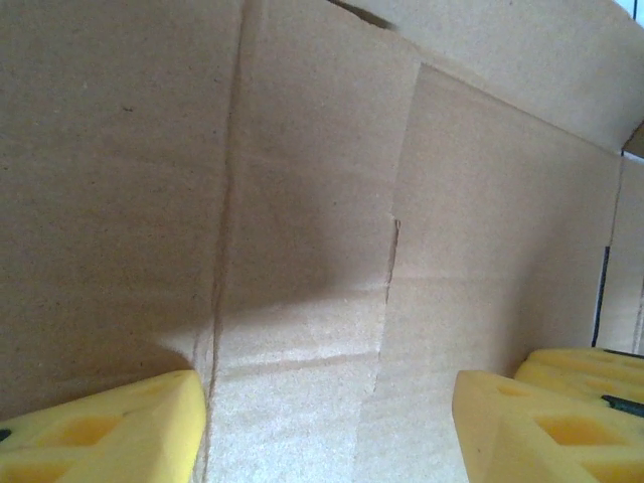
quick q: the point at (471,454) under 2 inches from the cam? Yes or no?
No

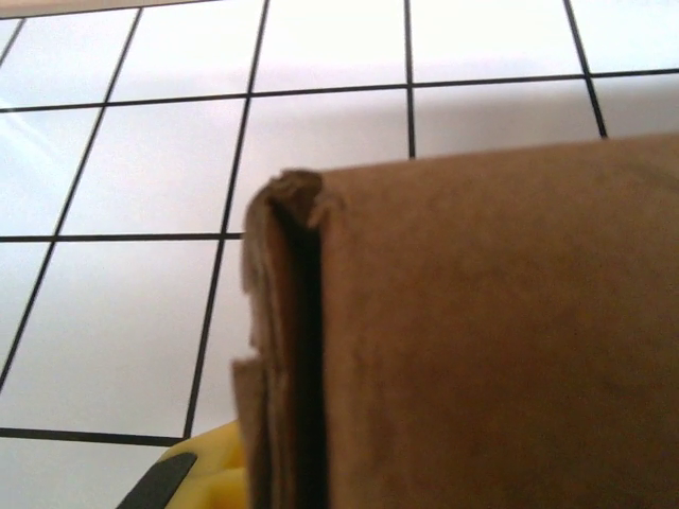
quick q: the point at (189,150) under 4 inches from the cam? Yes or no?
No

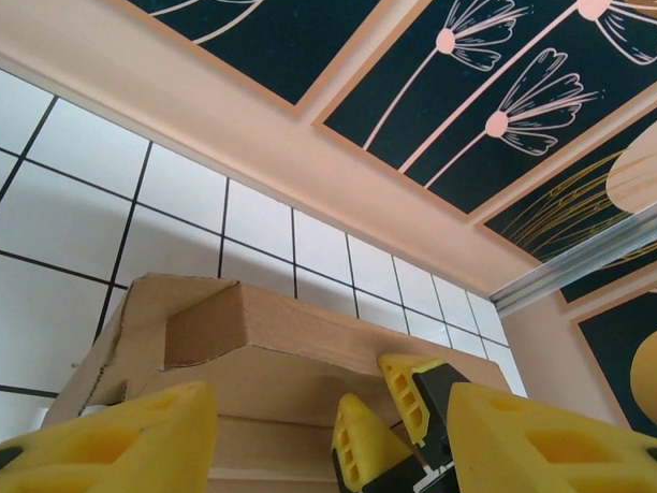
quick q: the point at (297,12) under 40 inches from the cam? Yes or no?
Yes

